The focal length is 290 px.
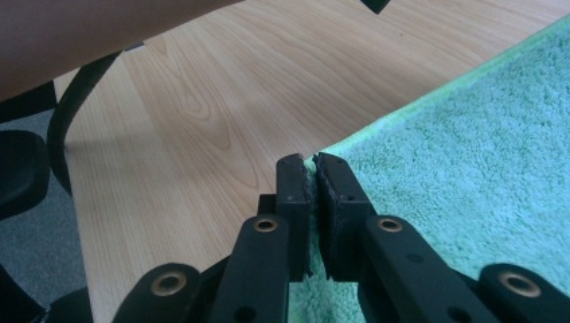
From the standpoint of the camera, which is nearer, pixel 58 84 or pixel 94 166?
pixel 94 166

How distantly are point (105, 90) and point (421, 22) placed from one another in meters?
0.317

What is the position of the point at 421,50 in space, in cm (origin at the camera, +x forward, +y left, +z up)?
(26.8, -12.6, 10.2)

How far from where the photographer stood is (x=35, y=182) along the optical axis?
21.8 cm

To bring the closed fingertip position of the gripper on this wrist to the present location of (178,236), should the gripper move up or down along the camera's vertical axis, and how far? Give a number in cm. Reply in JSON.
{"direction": "down", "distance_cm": 3.5}

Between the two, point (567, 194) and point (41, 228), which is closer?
point (567, 194)

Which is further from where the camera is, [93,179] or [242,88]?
[242,88]

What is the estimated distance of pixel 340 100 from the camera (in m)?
0.229

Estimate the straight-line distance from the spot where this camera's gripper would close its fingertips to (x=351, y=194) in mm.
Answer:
35

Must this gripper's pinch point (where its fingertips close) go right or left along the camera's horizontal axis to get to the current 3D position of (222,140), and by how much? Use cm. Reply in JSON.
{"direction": "left", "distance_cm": 5.3}

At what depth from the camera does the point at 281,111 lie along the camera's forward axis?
0.737ft

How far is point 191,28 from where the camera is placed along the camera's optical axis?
0.326 meters

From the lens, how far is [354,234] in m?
0.077

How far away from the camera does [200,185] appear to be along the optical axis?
184 mm

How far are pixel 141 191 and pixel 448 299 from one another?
0.178 m

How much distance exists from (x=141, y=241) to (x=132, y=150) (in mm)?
76

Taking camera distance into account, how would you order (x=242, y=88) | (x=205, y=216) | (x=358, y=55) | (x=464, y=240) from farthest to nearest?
(x=358, y=55)
(x=242, y=88)
(x=205, y=216)
(x=464, y=240)

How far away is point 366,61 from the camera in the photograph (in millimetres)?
262

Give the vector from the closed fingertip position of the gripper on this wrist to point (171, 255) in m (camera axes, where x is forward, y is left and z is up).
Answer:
(0.042, 0.069, -0.043)

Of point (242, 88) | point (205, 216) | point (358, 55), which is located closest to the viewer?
point (205, 216)

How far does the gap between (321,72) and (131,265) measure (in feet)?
0.666

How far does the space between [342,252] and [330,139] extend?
0.131 metres

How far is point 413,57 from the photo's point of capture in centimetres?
26.2

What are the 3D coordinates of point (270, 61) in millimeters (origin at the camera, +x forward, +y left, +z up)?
(272, 13, 93)

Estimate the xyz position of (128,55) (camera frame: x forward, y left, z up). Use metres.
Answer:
(0.296, 0.159, 0.107)

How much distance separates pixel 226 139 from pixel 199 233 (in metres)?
0.073

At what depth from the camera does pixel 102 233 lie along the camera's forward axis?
0.165m
